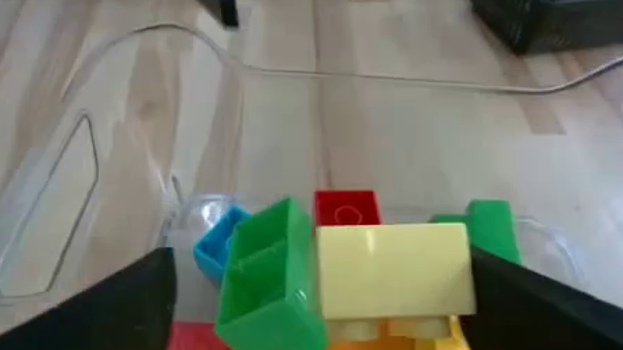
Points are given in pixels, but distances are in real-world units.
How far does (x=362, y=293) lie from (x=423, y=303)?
0.012 metres

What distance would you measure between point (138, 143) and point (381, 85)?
0.179 metres

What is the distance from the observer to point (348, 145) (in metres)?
0.301

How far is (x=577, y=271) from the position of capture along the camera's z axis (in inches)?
9.95

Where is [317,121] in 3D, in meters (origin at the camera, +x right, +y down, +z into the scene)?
(0.004, -0.036, 0.313)

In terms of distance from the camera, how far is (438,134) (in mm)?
314

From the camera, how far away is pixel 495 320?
0.089 metres

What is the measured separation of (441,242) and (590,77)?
1.112ft

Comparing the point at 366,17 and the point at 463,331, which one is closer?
the point at 463,331

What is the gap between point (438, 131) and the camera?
315 millimetres

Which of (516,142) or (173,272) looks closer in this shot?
(173,272)

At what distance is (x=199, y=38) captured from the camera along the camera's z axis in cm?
36.6

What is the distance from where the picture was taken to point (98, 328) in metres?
0.065

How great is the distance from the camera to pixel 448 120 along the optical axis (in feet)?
1.059

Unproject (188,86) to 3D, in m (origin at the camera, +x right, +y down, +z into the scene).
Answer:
(-0.090, -0.064, 0.327)

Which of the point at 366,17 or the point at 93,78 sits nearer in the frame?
the point at 93,78

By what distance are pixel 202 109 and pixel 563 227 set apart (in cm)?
23.8
